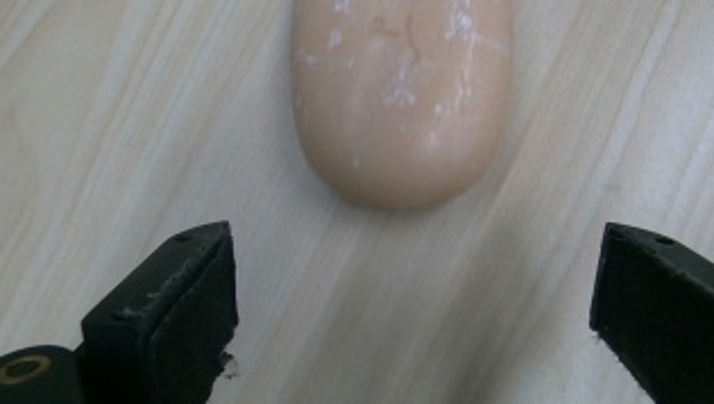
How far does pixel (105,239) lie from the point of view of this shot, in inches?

5.9 inches

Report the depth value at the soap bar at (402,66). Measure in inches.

4.6 inches

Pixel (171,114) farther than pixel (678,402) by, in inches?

3.2 inches

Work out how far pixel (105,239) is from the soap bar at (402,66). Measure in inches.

4.0 inches

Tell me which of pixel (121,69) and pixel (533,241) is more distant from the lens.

Pixel (121,69)

